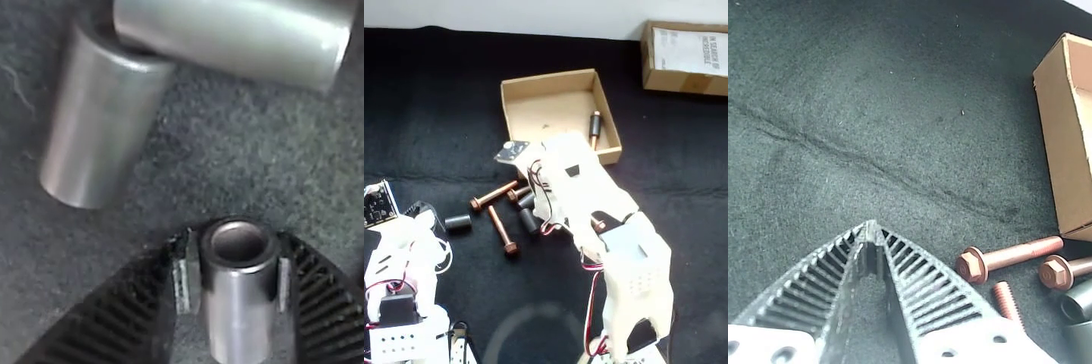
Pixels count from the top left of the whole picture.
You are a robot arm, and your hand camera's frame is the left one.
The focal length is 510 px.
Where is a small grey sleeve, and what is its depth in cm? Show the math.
Location: (233, 295)
Edges: (203, 292), (276, 292)
Size in the image = 276 - 203 = 73 px
Actual size ≈ 1.7 cm
Distance = focal length * actual size / size in the image = 510 * 1.7 / 73 = 11.9 cm
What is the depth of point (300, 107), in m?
0.110
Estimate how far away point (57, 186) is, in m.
0.112
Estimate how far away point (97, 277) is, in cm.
14.8
